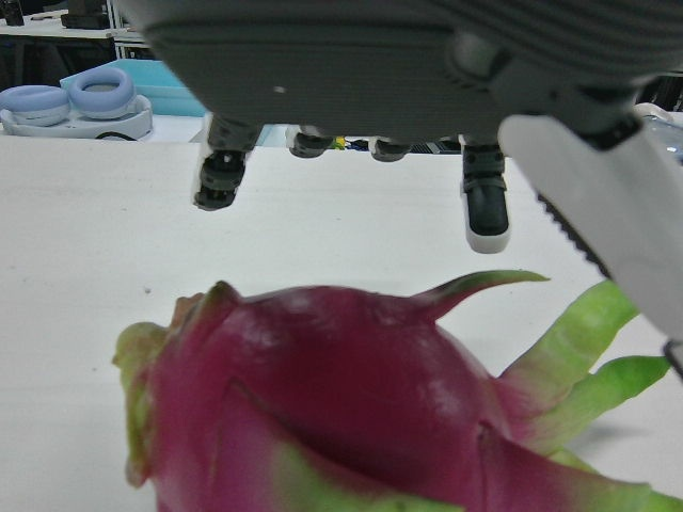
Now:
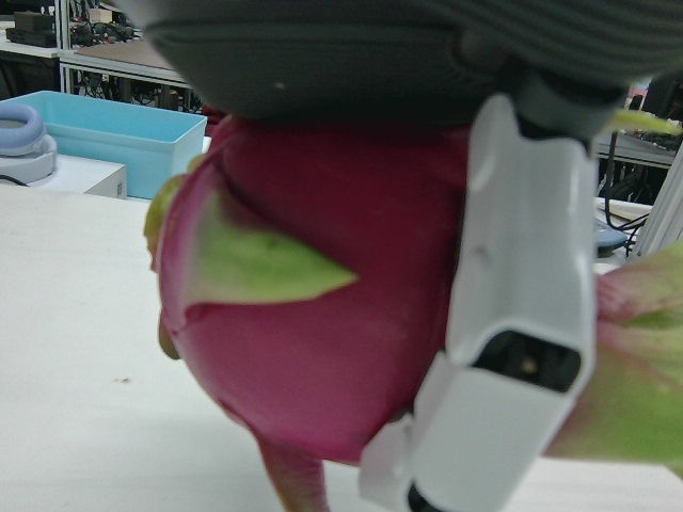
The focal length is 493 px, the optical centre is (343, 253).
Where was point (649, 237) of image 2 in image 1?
out of view
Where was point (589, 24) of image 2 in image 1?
on the gripper
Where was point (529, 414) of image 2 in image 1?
out of view
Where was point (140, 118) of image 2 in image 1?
hidden
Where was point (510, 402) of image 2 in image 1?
out of view
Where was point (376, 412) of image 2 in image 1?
out of view
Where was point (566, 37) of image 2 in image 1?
on the gripper
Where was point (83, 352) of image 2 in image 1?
[244, 272]
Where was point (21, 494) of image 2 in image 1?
hidden
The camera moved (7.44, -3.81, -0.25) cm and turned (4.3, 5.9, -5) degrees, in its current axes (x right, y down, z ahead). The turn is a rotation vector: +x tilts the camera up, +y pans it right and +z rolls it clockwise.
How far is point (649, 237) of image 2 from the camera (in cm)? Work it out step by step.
In image 1: out of view, so can't triangulate
Depth ≈ 64.0 cm
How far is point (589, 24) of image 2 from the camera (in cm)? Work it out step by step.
In image 1: it moves with the camera, so can't triangulate
Depth ≈ 6.2 cm
